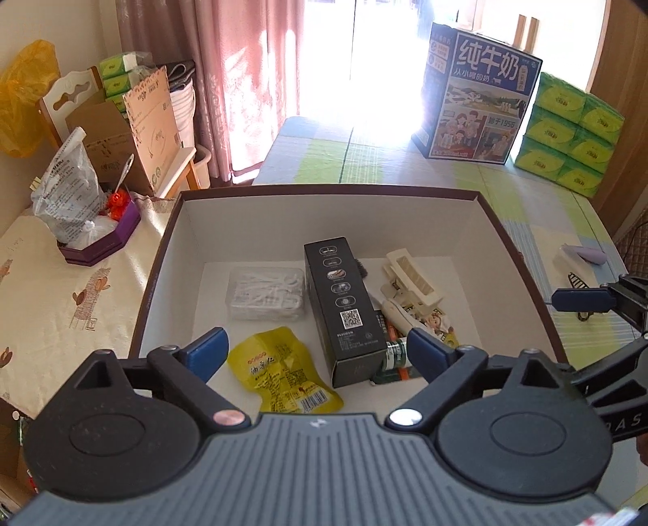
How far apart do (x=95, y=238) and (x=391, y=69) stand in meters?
1.618

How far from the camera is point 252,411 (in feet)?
0.852

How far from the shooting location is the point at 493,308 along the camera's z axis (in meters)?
0.294

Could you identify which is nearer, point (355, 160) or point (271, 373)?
point (271, 373)

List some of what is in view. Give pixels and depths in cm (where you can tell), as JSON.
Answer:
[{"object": "green bottle", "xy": [392, 356]}, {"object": "black box", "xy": [342, 308], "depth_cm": 25.2}]

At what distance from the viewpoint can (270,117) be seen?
58.47 inches

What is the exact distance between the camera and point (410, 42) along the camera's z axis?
132.0 cm

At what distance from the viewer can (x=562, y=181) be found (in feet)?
1.811

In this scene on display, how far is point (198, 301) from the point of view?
1.104 feet

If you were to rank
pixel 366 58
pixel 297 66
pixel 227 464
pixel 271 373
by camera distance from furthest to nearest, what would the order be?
pixel 366 58, pixel 297 66, pixel 271 373, pixel 227 464

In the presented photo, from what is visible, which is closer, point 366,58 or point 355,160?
point 355,160

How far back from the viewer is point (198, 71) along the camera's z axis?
3.956 feet

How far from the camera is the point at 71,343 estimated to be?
0.547 metres

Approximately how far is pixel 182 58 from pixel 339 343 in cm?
163.4

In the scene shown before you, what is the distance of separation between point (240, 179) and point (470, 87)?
4.815ft

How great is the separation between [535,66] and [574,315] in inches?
18.75

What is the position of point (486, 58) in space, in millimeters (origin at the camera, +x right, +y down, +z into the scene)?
(303, -359, 393)

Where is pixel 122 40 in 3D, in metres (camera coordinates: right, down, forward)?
(-1.068, -1.187, 1.059)
